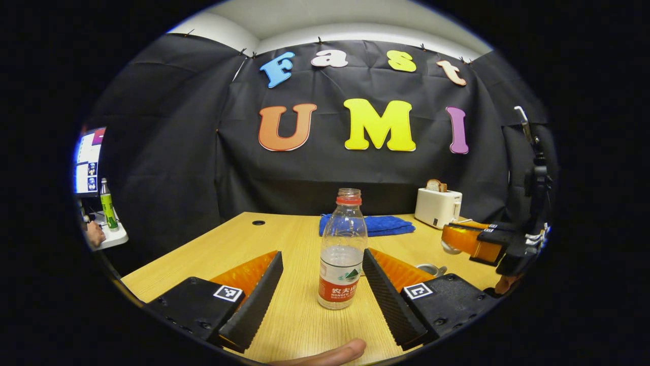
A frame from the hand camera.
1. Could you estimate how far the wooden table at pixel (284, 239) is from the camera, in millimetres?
Depth: 416 millimetres.
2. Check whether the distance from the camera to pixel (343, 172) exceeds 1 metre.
No
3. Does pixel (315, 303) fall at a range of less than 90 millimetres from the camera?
No
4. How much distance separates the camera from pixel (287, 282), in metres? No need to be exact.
Maybe 0.22 metres.
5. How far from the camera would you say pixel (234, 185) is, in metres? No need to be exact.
Around 0.66 metres.
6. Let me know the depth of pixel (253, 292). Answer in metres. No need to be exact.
It's 0.07 metres away.
